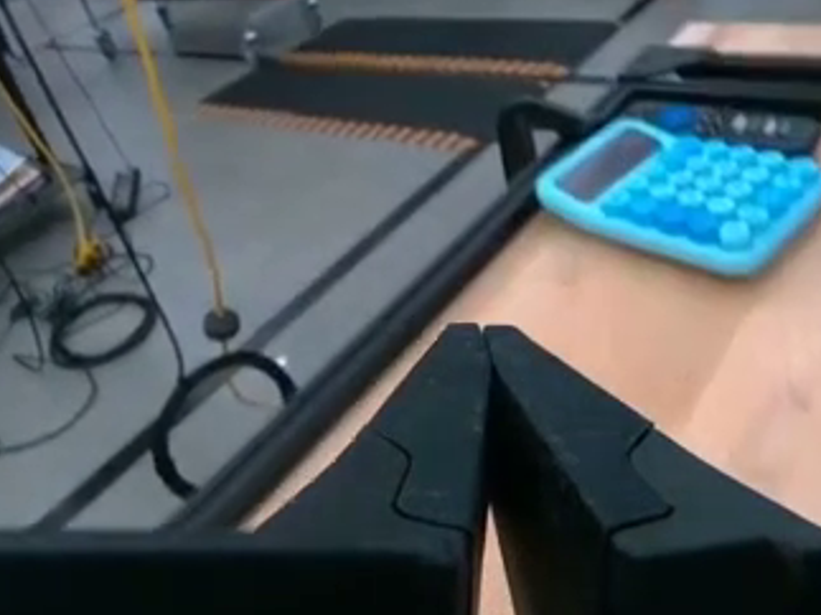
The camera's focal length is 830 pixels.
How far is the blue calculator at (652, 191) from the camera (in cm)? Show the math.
True span ≈ 16.1 cm
Edges: (550, 168), (803, 225)
Apparent span = √((803 - 550)² + (225 - 168)²) = 259 px
Depth = focal length × true span / apparent span = 830 × 16.1 / 259 = 51.6 cm
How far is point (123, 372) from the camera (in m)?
1.99
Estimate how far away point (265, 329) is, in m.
2.00
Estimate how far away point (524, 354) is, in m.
0.09
